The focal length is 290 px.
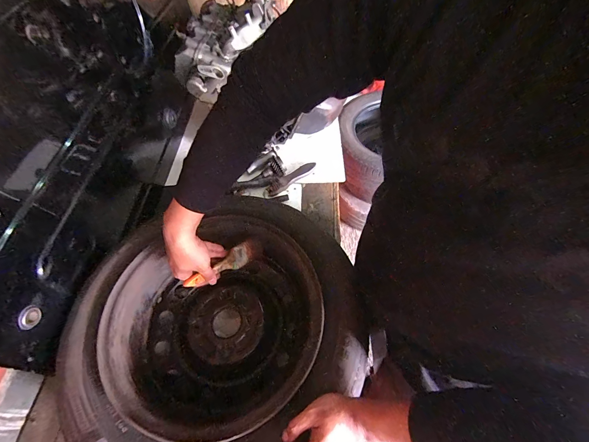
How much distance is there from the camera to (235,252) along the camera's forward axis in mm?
566

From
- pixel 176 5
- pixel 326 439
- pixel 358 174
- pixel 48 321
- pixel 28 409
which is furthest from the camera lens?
pixel 358 174

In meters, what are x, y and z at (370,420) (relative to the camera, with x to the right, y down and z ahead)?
(0.099, 0.260, 0.374)

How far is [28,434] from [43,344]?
24.9cm

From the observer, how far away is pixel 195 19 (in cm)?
83.2

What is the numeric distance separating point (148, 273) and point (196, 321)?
0.139m

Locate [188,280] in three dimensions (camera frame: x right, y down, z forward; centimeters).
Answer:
(-18.3, 10.3, 49.7)

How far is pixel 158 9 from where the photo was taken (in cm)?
89.3

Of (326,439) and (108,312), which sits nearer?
(326,439)

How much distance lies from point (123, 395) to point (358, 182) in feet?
3.481

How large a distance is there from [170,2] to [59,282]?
0.905 meters

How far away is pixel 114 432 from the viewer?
0.421 meters

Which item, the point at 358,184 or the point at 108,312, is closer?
the point at 108,312

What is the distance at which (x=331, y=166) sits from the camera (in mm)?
890

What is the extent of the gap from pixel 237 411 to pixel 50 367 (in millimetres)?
334

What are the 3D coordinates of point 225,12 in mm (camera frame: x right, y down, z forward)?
(-202, -608, 837)

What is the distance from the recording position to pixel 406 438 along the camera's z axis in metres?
0.347

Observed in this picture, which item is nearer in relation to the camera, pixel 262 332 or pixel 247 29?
pixel 262 332

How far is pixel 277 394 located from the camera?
0.449 meters

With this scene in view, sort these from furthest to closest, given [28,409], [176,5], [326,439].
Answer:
1. [176,5]
2. [28,409]
3. [326,439]

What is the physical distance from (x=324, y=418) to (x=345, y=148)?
0.979 m

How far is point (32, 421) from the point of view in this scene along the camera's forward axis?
573mm

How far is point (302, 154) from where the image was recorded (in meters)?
0.890
